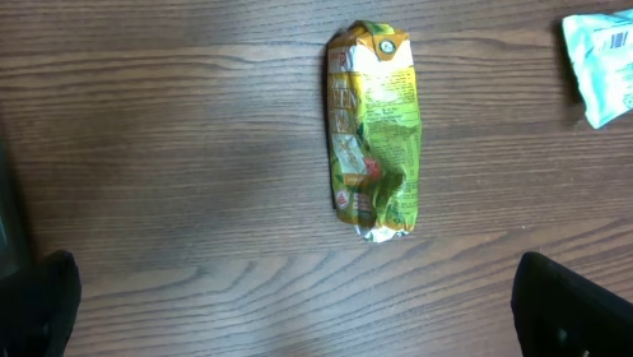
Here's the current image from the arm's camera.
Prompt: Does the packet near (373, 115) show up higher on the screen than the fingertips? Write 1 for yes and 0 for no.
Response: 1.

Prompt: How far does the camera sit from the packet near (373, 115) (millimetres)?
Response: About 258 mm.

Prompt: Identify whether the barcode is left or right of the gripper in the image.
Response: It's right for the barcode.

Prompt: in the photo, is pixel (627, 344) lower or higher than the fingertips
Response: Pixel (627, 344) is lower in the photo.

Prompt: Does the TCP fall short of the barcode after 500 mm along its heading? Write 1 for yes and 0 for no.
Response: 0

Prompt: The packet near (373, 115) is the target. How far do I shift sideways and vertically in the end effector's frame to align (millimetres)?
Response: Move the gripper 53 mm to the right and 34 mm down.

